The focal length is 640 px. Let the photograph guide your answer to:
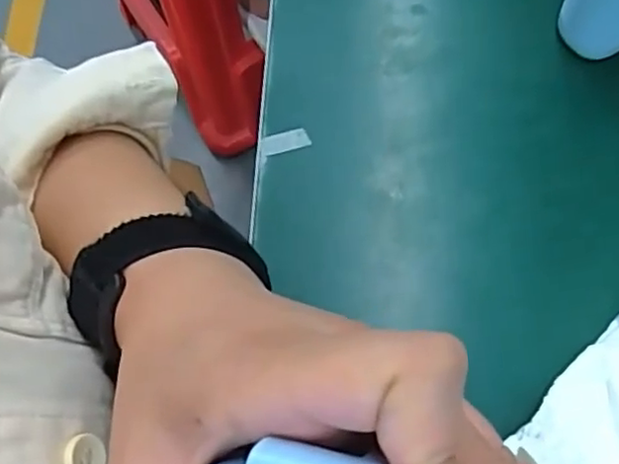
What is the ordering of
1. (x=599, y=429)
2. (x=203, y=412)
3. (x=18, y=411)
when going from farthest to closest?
(x=599, y=429) > (x=18, y=411) > (x=203, y=412)

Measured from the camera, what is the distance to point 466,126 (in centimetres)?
32.5

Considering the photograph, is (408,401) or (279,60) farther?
(279,60)

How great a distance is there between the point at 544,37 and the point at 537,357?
0.574 ft

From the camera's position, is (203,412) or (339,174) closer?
(203,412)

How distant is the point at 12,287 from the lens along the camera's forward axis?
0.657 ft

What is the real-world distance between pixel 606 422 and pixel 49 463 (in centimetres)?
21.4

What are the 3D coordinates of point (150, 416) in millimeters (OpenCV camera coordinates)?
(-39, 46, 157)

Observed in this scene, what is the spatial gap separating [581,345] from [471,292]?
0.179 ft

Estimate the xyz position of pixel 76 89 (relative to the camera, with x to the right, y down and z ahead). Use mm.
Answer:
(-97, -58, 291)

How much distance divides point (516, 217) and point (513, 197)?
1.0cm

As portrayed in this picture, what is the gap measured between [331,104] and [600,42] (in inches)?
5.46

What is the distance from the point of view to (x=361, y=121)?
33.4 cm

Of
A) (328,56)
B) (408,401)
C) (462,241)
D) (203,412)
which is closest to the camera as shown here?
(408,401)

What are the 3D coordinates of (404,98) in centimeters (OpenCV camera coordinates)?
(5.0, -6.7, 33.8)

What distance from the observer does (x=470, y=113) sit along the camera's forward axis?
0.328 m

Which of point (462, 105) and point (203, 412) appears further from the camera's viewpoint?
point (462, 105)

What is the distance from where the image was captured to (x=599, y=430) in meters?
0.255

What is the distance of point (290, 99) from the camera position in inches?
13.45

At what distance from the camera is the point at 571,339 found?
0.274 m

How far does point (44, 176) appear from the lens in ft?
0.892

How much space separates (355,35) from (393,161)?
0.078 metres

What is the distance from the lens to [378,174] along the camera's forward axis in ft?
1.054
